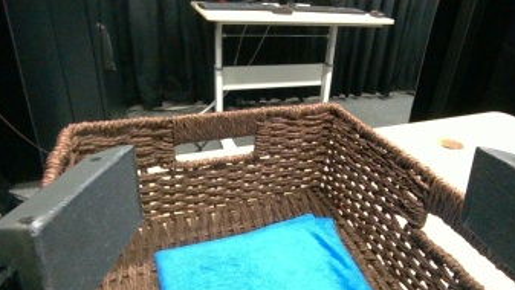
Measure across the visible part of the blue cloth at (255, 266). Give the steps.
Physical span ≈ 16.5 cm
Edge pixels: (158, 266), (356, 266)
Span in pixels = 356 - 158 = 198 px
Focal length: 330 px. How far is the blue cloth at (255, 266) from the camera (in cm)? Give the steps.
Distance from the camera = focal length × physical span / span in pixels = 330 × 16.5 / 198 = 27.5 cm
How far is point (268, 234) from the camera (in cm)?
30.0
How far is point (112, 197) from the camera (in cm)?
7.8
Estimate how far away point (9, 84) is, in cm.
117.9
